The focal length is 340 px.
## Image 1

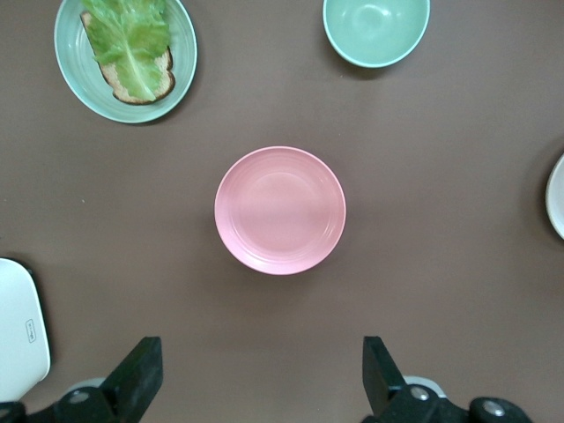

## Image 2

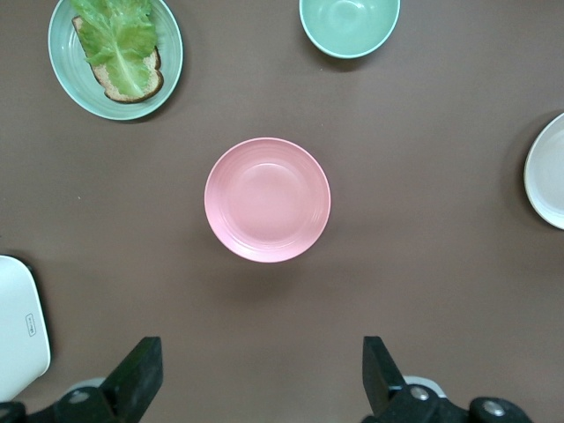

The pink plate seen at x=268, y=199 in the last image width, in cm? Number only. 19.9
